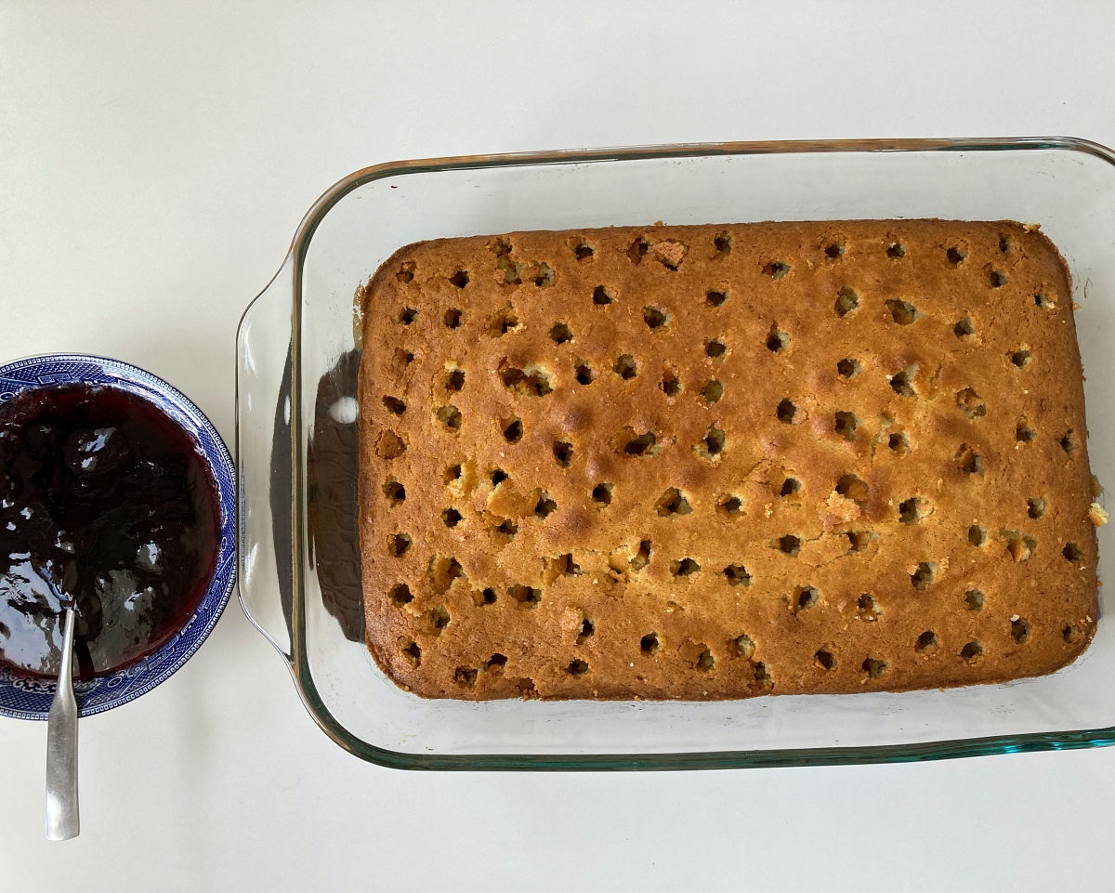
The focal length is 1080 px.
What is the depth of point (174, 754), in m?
0.454
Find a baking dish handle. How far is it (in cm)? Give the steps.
Location: (267, 461)
Opposite edges: (286, 260), (290, 662)
Span in the image = √((290 − 286)² + (662 − 260)²) = 402 px
Actual span ≈ 16.1 cm
Depth = focal length × actual span ÷ span in the image = 1080 × 16.1 ÷ 402 = 43.3 cm
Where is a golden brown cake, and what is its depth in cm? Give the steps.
Location: (727, 461)
Opposite edges: (364, 472), (1083, 455)
Span in the image = √((1083 − 364)² + (472 − 455)²) = 719 px
Actual span ≈ 26.7 cm
Depth = focal length × actual span ÷ span in the image = 1080 × 26.7 ÷ 719 = 40.1 cm
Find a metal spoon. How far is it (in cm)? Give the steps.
Location: (62, 748)
Opposite edges: (60, 840), (67, 608)
Span in the image = √((67 − 60)² + (840 − 608)²) = 232 px
Actual span ≈ 9.0 cm
Depth = focal length × actual span ÷ span in the image = 1080 × 9.0 ÷ 232 = 41.9 cm
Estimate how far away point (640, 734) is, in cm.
42.2
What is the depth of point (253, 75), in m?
0.467
